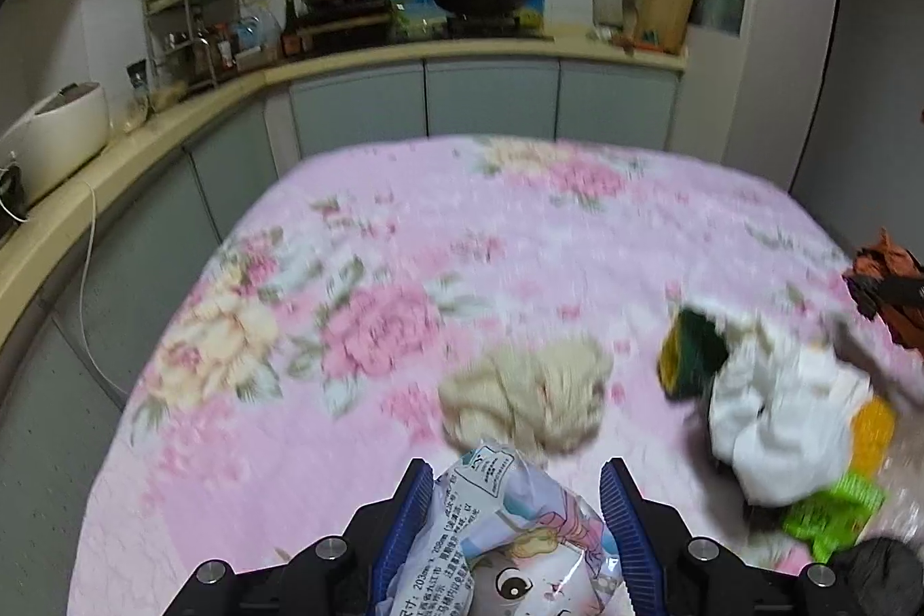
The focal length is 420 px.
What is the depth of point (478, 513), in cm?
8.9
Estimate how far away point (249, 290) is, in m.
0.269
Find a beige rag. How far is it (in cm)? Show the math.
Location: (538, 402)
Edges: (442, 412), (604, 396)
Size in pixels = √((604 - 442)² + (412 - 396)²) = 163 px
True size ≈ 7.4 cm
Depth = focal length × true size / size in pixels = 420 × 7.4 / 163 = 19.1 cm
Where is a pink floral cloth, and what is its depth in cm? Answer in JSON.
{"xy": [282, 405], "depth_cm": 20.8}
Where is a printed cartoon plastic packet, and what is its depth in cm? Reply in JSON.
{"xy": [508, 570], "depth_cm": 8.4}
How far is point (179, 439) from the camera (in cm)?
18.5
